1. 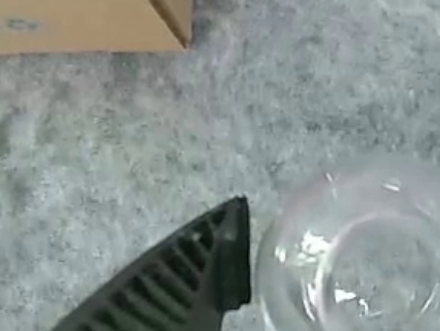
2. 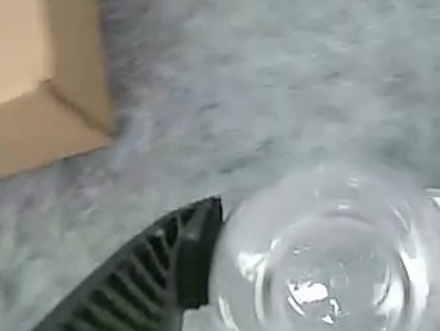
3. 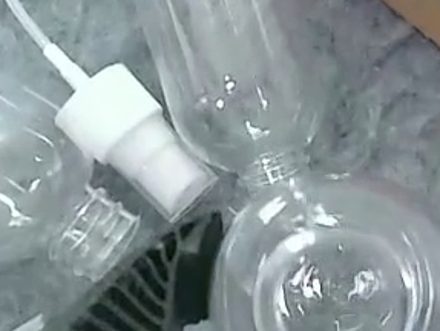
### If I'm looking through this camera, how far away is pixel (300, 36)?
Depth: 218 millimeters.

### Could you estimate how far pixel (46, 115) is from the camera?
Close to 206 millimeters.

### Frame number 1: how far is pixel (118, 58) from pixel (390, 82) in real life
approx 84 millimeters

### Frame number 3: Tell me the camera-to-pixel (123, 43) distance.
214 millimeters, roughly.

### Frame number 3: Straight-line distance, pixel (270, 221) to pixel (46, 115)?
It comes to 102 millimeters.

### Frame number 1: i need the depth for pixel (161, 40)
Depth: 199 millimeters.

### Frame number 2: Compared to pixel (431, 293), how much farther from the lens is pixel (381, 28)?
141 millimeters more distance.

